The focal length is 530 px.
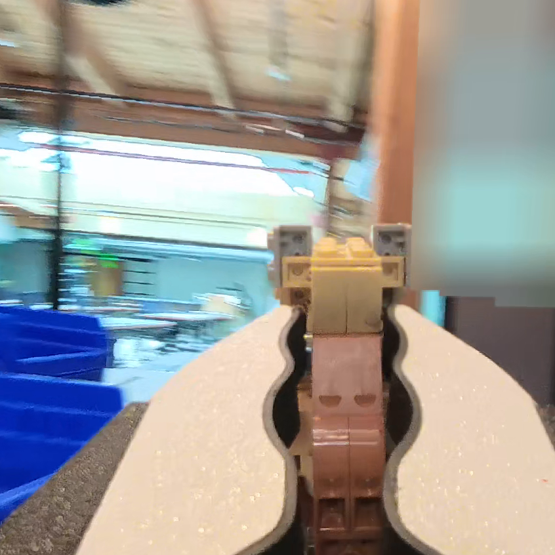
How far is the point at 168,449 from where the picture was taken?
8.3 cm

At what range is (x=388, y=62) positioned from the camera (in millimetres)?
1875

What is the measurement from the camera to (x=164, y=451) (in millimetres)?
83

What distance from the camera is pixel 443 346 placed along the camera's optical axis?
10.4 cm

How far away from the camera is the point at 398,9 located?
180.7 centimetres

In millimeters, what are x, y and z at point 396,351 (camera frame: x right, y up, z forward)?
(26, -17, 111)

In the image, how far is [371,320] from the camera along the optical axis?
116 millimetres

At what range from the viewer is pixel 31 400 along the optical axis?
490 millimetres

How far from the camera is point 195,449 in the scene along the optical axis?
8.3 cm

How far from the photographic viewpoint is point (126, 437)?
8.6cm
